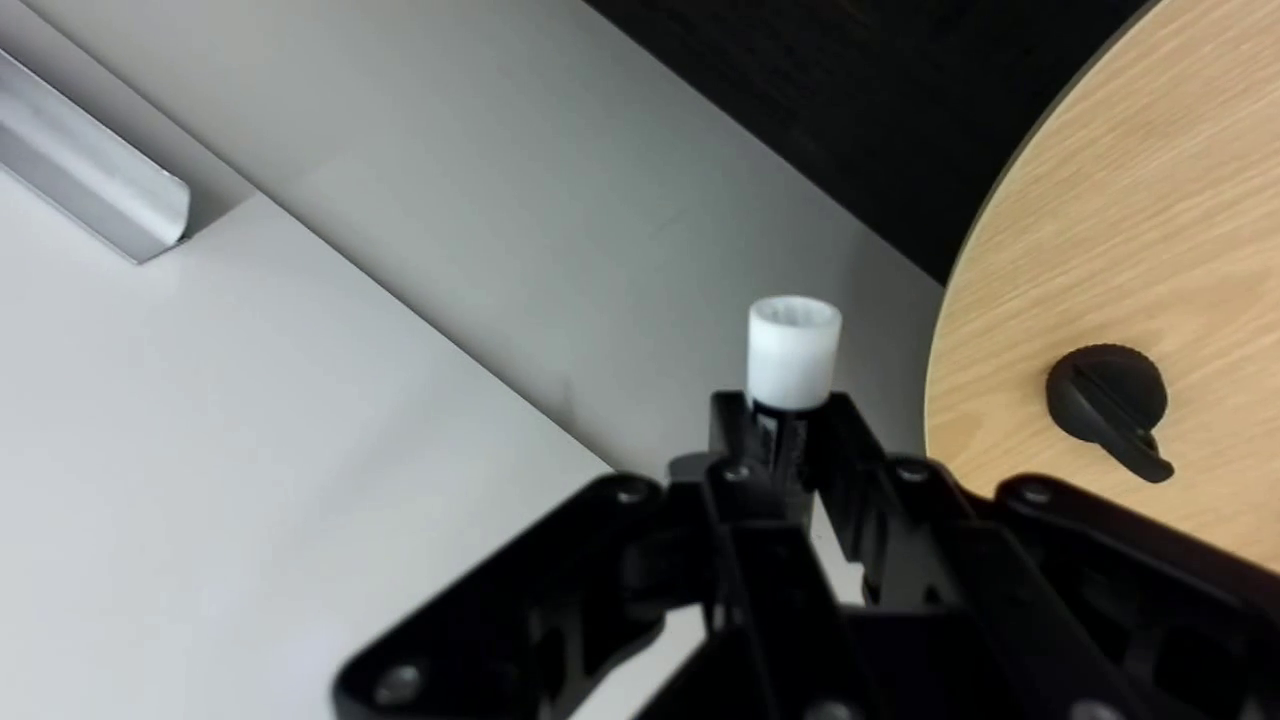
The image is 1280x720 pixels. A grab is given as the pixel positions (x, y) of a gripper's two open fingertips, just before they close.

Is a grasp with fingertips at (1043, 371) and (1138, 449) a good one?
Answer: No

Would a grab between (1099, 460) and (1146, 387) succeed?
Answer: Yes

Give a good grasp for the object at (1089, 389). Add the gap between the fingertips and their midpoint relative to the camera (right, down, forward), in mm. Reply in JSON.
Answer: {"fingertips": [[1076, 447], [1198, 428]], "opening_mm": 66, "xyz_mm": [310, 48, 464]}

